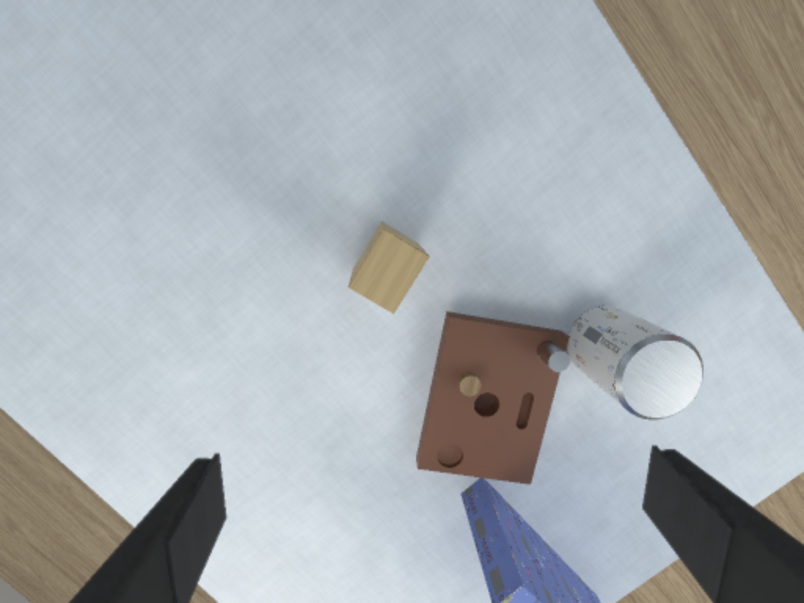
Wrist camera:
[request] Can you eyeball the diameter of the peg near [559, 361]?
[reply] 2 cm
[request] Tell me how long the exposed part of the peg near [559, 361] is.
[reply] 3 cm
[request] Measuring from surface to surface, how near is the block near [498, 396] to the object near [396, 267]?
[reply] 6 cm
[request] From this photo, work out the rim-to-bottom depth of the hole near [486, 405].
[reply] 2 cm
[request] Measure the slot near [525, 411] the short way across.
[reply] 1 cm
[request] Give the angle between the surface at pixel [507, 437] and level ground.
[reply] 0°
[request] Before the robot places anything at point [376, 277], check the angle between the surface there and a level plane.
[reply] 0°
